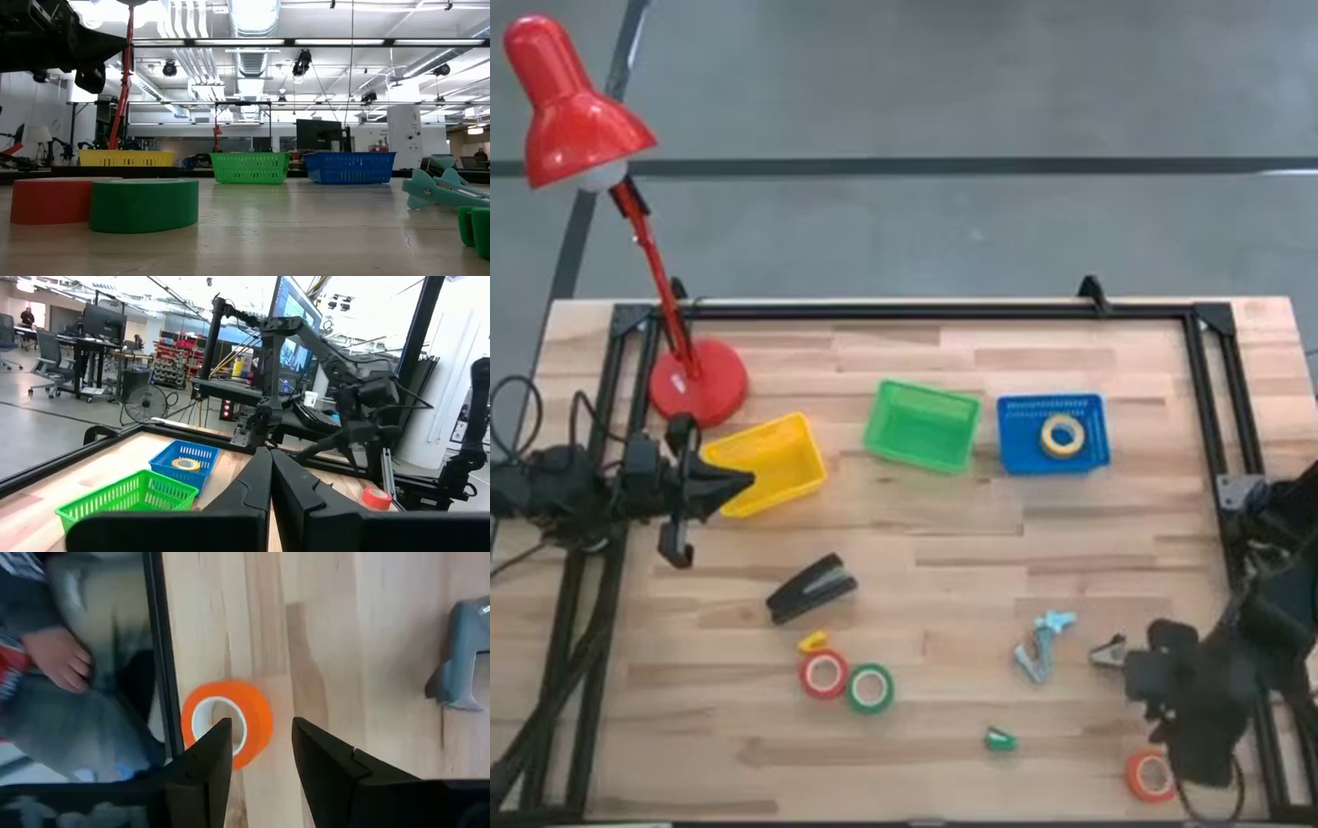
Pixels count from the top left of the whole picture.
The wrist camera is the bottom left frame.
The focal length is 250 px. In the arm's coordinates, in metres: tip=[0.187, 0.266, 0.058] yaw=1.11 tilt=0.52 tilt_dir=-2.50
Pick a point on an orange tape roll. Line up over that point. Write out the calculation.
Orange tape roll: at (259, 719)
Spot straight below the gripper: (304, 705)
Gap right in the image ≈ -0.023 m
Gap up in the image ≈ -0.007 m
Image right, in the arm's axes = (cos(yaw), sin(yaw)) = (cos(1.11), sin(1.11)) = (0.445, 0.896)
Image up, in the arm's axes = (-sin(yaw), cos(yaw)) = (-0.896, 0.445)
Move = gap right × image right + gap up × image up = -0.023 × (0.445, 0.896) + (-0.007) × (-0.896, 0.445) = (-0.004, -0.024) m
New position = tip + move = (0.187, 0.266) + (-0.004, -0.024) = (0.183, 0.242) m
Length of the move = √((-0.004)² + (-0.024)²) = 0.024 m
Already lined up (within 0.02 m)? 0.024 ≥ 0.02, so no
